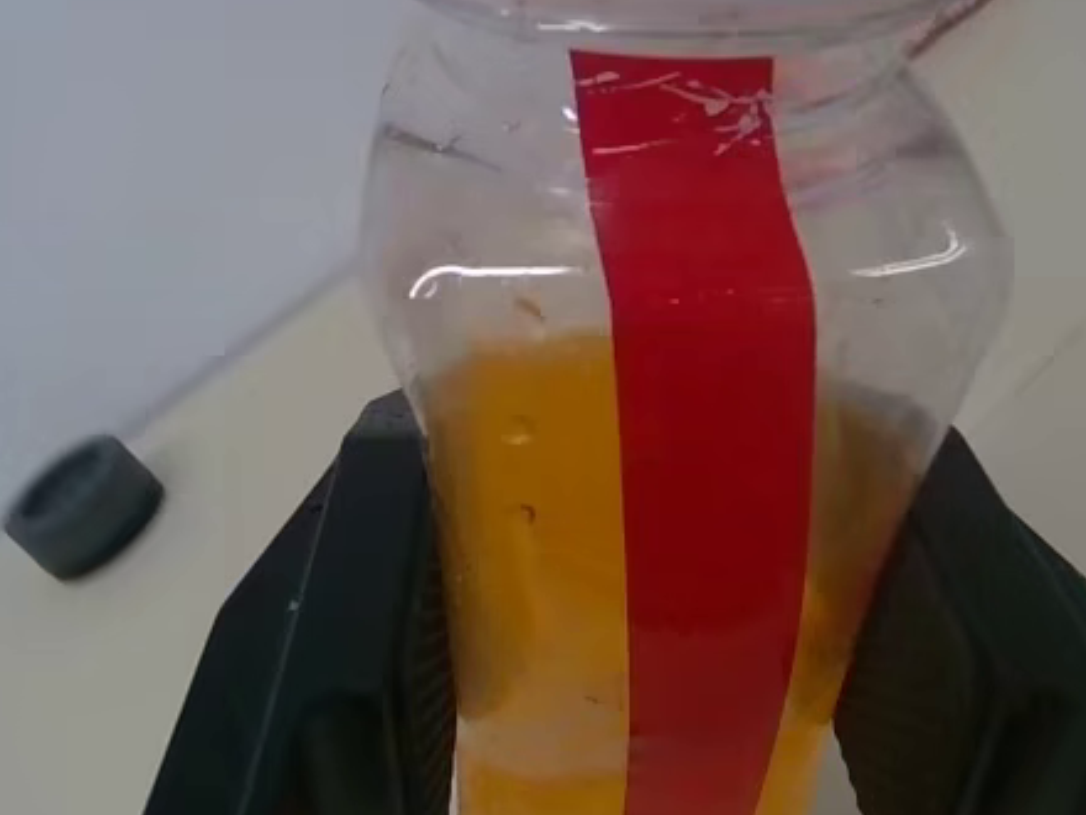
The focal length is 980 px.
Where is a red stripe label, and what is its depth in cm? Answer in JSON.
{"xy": [684, 502], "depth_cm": 6.2}
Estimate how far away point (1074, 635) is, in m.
0.062
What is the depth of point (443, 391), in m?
0.065
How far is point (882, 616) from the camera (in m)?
0.069
